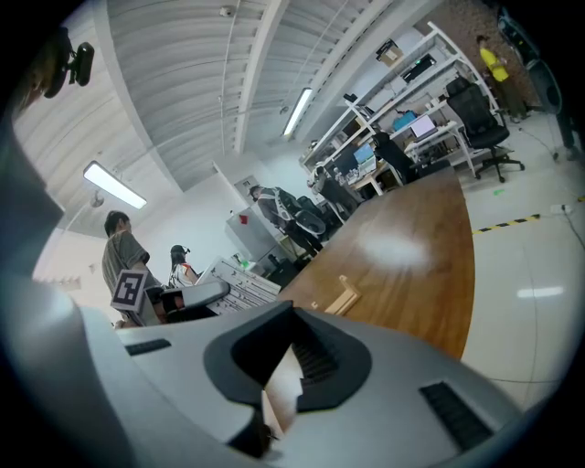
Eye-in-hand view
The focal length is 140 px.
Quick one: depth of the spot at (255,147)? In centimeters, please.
approximately 318.4 centimeters
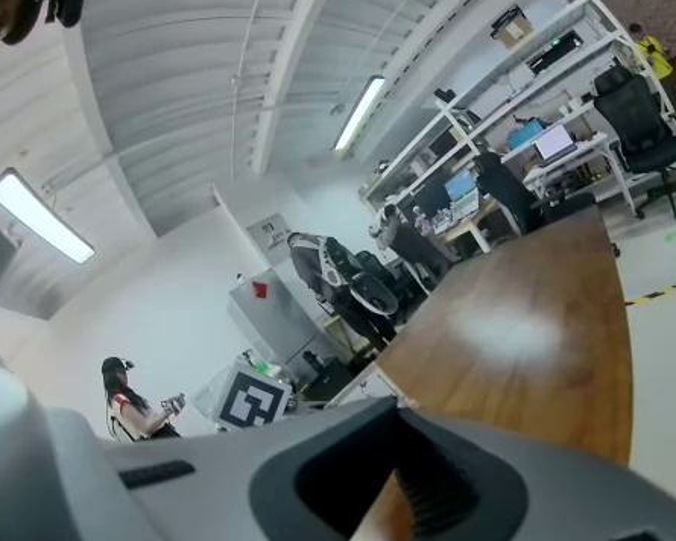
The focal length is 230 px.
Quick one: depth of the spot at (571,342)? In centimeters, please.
approximately 19.8 centimeters
